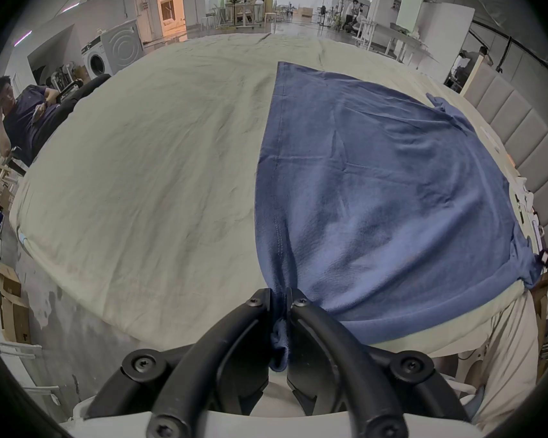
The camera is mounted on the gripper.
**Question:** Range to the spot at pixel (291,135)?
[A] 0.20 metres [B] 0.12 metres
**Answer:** [A] 0.20 metres

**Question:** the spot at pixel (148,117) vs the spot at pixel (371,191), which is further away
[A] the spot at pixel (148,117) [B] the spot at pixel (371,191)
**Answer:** [A] the spot at pixel (148,117)

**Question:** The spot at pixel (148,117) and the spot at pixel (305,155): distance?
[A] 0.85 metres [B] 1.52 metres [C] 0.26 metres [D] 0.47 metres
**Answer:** [C] 0.26 metres

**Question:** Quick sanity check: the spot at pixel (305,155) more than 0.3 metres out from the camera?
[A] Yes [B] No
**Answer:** [B] No

